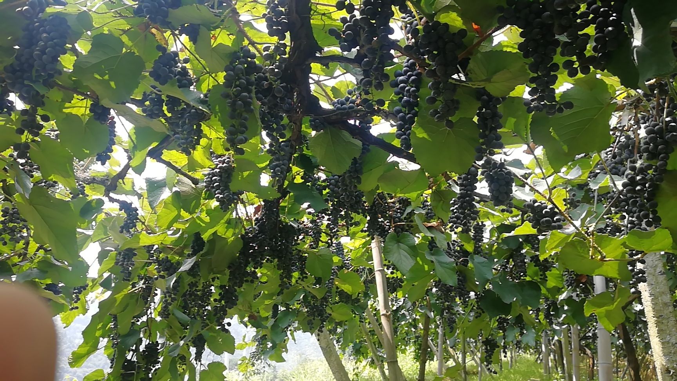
Judging by the image, how wide do you think the green leaf seen at column 578, row 119 is?
[A] 0.122 m
[B] 0.237 m
Answer: A
The green leaf seen at column 578, row 119 and the grape stem seen at column 564, row 215: distance?
[A] 0.718 m
[B] 1.210 m
[C] 0.426 m
[D] 2.040 m
Answer: C
Checking: how far is the green leaf seen at column 578, row 119 from my camera right now?
[A] 0.411 m
[B] 0.700 m
Answer: B
which is deeper the grape stem seen at column 564, row 215 or the grape leaf seen at column 51, row 222
[A] the grape leaf
[B] the grape stem
Answer: B
